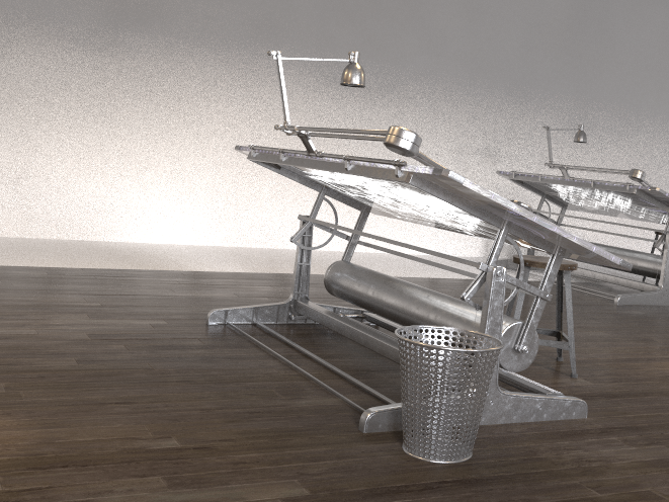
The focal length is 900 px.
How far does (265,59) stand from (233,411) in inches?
210

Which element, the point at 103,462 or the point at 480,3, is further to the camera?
the point at 480,3

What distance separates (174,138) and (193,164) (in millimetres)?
282

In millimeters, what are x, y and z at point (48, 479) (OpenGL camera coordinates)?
(-748, -596, -2436)

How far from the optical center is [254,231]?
26.8 feet

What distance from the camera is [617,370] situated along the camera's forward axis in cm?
437

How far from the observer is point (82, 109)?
7.39 metres

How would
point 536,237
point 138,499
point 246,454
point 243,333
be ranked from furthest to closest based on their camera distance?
1. point 243,333
2. point 536,237
3. point 246,454
4. point 138,499

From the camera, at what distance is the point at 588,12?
372 inches

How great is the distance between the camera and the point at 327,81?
827cm

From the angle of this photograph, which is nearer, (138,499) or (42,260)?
(138,499)

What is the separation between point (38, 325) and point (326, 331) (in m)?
1.39

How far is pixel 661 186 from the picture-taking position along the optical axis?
10247 mm

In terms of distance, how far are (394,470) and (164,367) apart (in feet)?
4.23

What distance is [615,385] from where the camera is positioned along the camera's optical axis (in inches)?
160

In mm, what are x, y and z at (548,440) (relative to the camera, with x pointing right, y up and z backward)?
(748, -664, -3137)

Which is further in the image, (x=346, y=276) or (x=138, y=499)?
(x=346, y=276)

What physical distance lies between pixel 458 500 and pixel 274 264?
475 cm

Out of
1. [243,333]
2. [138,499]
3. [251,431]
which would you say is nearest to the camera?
[138,499]

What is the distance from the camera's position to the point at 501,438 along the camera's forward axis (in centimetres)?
311

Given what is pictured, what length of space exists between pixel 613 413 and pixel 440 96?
5.67 metres

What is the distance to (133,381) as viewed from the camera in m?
3.44

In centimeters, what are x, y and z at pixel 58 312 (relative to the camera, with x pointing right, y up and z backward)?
(-137, -30, -456)
